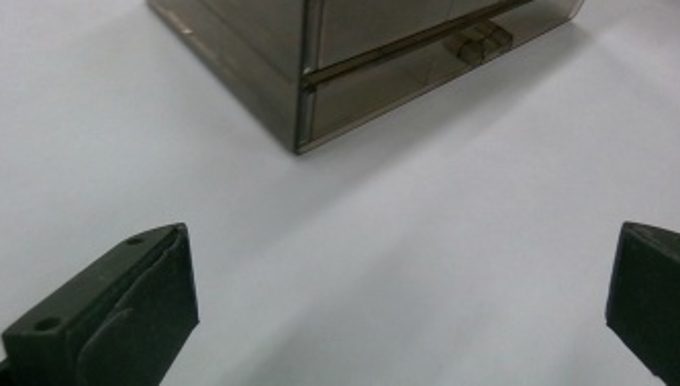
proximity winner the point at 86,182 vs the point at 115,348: the point at 115,348
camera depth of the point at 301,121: 167 mm
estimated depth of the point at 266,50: 160 mm
